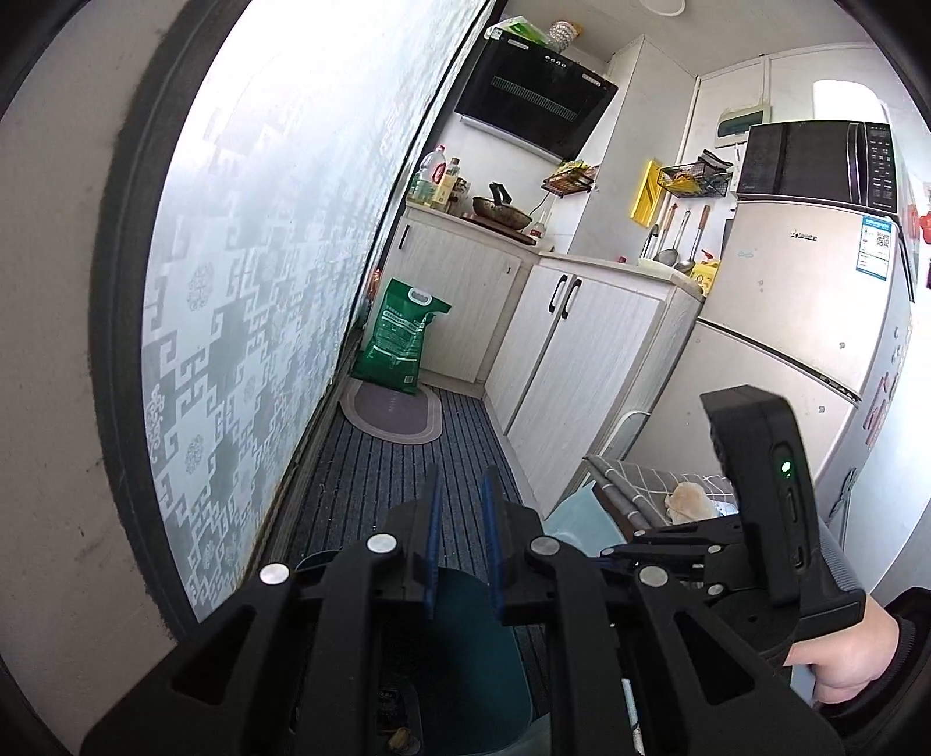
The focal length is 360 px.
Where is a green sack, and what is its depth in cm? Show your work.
Position in the image: (389, 360)
Edges: (382, 385), (420, 291)
Apparent size = √((420 - 382)² + (385 - 291)²) = 101 px
Real size ≈ 40.6 cm
Depth = focal length × real size / apparent size = 360 × 40.6 / 101 = 144.7 cm
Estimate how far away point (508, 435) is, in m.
1.215
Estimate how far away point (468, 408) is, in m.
1.508
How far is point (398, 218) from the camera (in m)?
1.319
